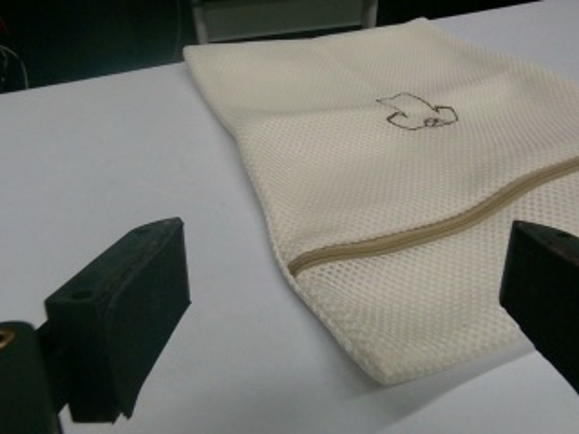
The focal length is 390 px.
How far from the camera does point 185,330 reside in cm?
18.4

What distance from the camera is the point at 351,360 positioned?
17.2 centimetres

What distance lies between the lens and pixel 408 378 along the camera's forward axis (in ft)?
0.538

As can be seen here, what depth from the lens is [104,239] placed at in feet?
0.739

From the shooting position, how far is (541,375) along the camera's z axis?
0.539ft
